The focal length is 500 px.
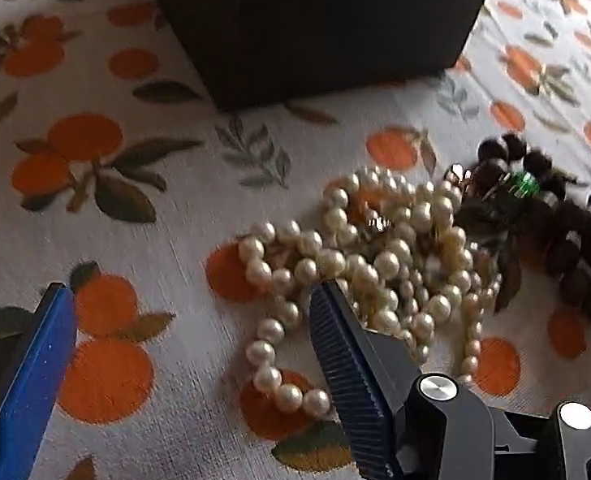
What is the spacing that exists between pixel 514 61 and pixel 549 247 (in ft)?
0.437

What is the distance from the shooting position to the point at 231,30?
154mm

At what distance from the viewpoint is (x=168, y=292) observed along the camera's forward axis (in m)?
0.143

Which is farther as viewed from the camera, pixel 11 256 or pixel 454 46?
pixel 454 46

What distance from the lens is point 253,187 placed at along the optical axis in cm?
17.1

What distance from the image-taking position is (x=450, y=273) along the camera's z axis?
16.2 centimetres

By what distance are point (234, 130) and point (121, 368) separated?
9.7 cm

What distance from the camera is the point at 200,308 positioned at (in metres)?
0.143

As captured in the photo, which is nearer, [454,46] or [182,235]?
[182,235]

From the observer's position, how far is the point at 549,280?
179mm

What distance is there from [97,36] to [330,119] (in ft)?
0.362

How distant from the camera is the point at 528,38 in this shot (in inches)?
11.16

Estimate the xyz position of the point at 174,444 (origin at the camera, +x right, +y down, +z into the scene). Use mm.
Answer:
(-29, 54, 121)

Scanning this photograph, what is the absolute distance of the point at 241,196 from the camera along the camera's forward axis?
167 millimetres

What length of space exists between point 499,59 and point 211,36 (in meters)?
0.176

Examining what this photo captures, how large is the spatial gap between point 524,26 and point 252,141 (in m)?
0.231

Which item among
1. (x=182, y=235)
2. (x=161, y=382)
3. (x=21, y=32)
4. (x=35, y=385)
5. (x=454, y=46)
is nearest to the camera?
(x=35, y=385)

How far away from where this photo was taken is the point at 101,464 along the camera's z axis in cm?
11.3

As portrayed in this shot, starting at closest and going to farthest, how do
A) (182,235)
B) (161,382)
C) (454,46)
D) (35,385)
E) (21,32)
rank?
(35,385), (161,382), (182,235), (21,32), (454,46)

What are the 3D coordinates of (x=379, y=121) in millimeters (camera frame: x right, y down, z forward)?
(36, -48, 204)

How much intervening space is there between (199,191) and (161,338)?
0.053 meters

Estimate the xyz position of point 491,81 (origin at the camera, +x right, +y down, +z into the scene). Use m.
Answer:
(0.107, -0.078, 0.241)

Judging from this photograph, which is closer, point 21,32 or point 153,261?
point 153,261
